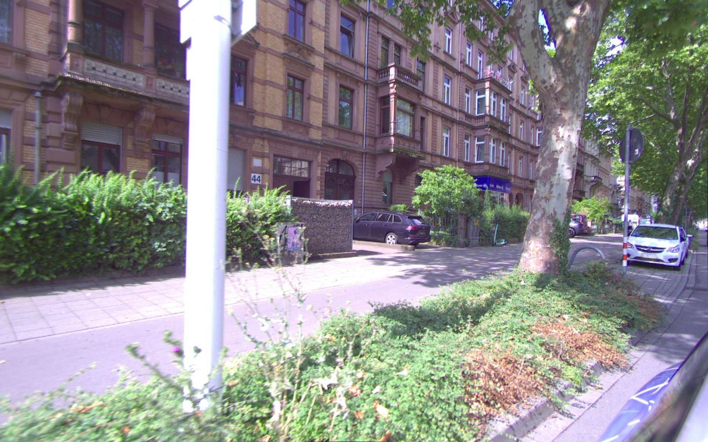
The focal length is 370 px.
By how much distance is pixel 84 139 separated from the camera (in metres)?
11.2

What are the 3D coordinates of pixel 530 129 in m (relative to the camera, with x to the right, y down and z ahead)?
(19.43, -9.04, 39.36)

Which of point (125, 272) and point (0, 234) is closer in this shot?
point (0, 234)

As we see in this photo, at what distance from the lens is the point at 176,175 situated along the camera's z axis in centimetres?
1325

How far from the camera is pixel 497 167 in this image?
30275 millimetres

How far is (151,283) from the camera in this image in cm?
660

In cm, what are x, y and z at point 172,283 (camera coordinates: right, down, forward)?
(-323, 116, 666)

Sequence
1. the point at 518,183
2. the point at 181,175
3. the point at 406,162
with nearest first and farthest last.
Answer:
the point at 181,175 → the point at 406,162 → the point at 518,183

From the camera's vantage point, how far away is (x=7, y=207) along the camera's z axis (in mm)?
5497

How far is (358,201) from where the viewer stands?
66.3 feet

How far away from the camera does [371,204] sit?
20694 millimetres

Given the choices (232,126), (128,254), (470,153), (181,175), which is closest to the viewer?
(232,126)

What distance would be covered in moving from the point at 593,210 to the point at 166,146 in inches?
1637

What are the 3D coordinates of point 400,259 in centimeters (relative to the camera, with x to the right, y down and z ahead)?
(157, 126, 1118)

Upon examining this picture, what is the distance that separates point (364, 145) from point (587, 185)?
5543 centimetres

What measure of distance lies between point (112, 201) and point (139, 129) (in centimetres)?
639

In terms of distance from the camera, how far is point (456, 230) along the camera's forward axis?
57.4ft

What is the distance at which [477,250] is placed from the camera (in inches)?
587

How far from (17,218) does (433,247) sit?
43.0 feet

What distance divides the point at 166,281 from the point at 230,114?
552 cm

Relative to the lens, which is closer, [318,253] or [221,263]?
[221,263]

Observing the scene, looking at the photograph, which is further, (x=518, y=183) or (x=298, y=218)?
(x=518, y=183)

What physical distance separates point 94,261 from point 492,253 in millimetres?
12635
